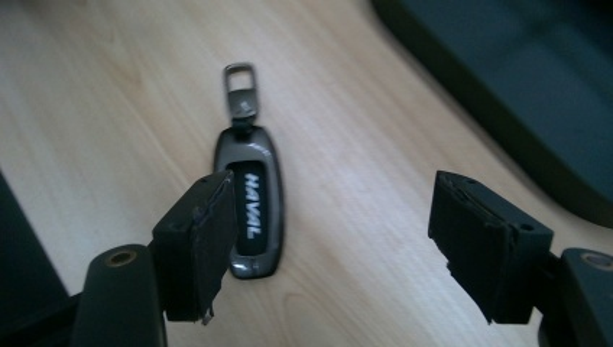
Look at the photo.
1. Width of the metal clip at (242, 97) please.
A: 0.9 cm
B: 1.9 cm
B
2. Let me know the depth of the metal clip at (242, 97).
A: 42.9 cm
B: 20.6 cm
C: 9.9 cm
B
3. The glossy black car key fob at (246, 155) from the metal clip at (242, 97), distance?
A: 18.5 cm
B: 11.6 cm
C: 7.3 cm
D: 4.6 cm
D
